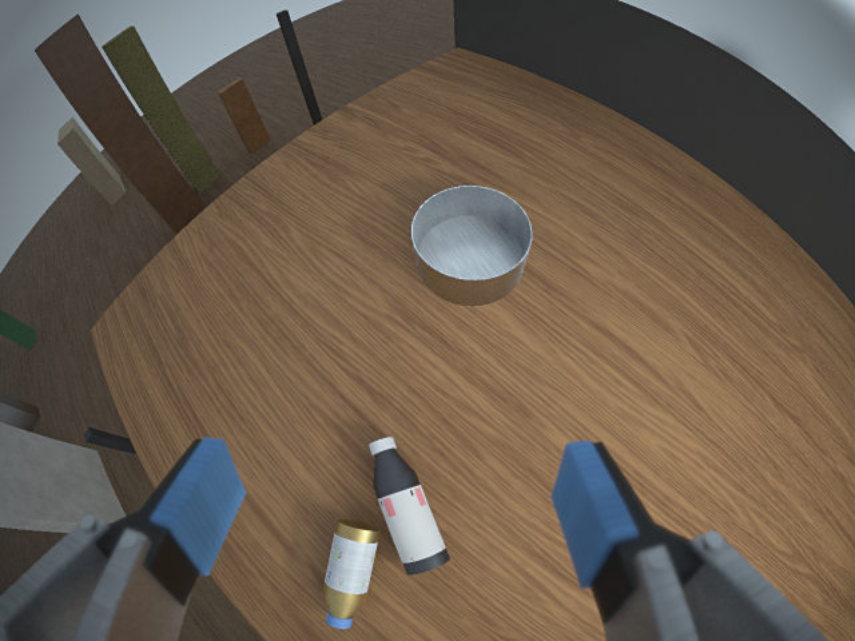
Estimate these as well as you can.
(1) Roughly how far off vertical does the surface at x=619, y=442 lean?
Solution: 90 deg
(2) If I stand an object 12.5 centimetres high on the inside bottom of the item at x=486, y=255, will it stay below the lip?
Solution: no
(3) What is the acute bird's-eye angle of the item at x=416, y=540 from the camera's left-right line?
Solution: 69 deg
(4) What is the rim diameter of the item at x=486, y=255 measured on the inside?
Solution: 15.8 centimetres
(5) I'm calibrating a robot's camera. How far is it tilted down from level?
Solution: 65 deg
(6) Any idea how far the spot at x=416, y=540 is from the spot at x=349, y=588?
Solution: 9.7 centimetres
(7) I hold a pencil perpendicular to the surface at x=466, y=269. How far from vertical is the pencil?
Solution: 0 deg
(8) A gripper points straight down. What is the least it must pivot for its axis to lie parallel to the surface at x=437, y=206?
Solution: 1 deg
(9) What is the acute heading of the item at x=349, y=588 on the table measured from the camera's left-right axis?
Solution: 79 deg
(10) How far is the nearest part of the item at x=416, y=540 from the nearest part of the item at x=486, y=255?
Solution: 19.9 centimetres
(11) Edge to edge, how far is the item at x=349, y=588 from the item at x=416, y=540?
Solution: 1.1 centimetres
